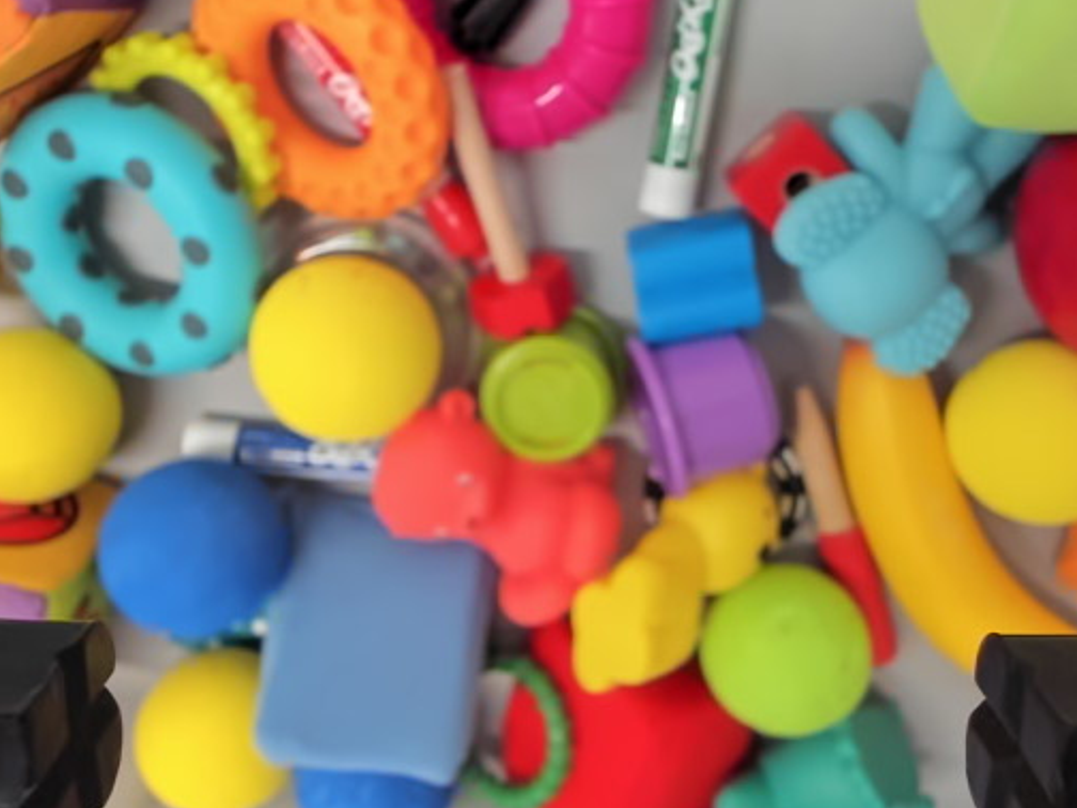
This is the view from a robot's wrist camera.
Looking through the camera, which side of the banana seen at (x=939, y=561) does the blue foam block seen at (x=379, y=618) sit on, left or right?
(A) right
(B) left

B

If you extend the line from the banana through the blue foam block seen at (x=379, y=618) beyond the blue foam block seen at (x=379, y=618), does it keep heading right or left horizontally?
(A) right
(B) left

B

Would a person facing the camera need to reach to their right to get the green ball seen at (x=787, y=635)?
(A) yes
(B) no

B

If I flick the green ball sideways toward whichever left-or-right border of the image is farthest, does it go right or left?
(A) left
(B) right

A

